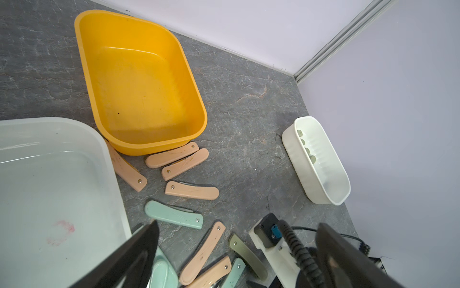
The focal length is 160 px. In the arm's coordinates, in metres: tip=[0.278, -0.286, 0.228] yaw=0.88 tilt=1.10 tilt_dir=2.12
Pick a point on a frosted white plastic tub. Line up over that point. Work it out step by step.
Frosted white plastic tub: at (64, 226)
Where the gripper would land: (159, 240)
Error right in the image ≈ -0.115 m
Error up in the image ≈ 0.014 m
Image right, in the arm's axes = (cos(yaw), sin(yaw)) = (cos(0.88), sin(0.88)) = (0.637, 0.771)
Image up, in the arm's axes = (-sin(yaw), cos(yaw)) = (-0.771, 0.637)
Move = error right × image right + error up × image up = -0.115 × (0.637, 0.771) + 0.014 × (-0.771, 0.637) = (-0.084, -0.080) m
Target = tip + move = (0.278, -0.286) + (-0.084, -0.080) = (0.194, -0.366) m
Length of the move = √((-0.084)² + (-0.080)²) = 0.116 m
Lined up already (within 0.02 m)? 0.116 ≥ 0.02, so no
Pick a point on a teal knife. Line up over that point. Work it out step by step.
Teal knife: at (158, 211)
Where the gripper would land: (159, 240)
Error right in the image ≈ -0.010 m
Error up in the image ≈ 0.037 m
Image right, in the arm's axes = (cos(yaw), sin(yaw)) = (cos(0.88), sin(0.88)) = (0.637, 0.771)
Image up, in the arm's axes = (-sin(yaw), cos(yaw)) = (-0.771, 0.637)
Move = error right × image right + error up × image up = -0.010 × (0.637, 0.771) + 0.037 × (-0.771, 0.637) = (-0.035, 0.016) m
Target = tip + move = (0.278, -0.286) + (-0.035, 0.016) = (0.243, -0.270) m
Length of the move = √((-0.035)² + 0.016²) = 0.038 m
Lined up already (within 0.02 m)? 0.038 ≥ 0.02, so no
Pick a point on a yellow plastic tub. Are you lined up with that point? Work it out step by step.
Yellow plastic tub: at (149, 111)
Where the gripper would land: (159, 240)
Error right in the image ≈ -0.064 m
Error up in the image ≈ 0.206 m
Image right, in the arm's axes = (cos(yaw), sin(yaw)) = (cos(0.88), sin(0.88)) = (0.637, 0.771)
Image up, in the arm's axes = (-sin(yaw), cos(yaw)) = (-0.771, 0.637)
Move = error right × image right + error up × image up = -0.064 × (0.637, 0.771) + 0.206 × (-0.771, 0.637) = (-0.200, 0.082) m
Target = tip + move = (0.278, -0.286) + (-0.200, 0.082) = (0.078, -0.204) m
Length of the move = √((-0.200)² + 0.082²) = 0.216 m
Lined up (within 0.02 m)? 0.216 ≥ 0.02, so no
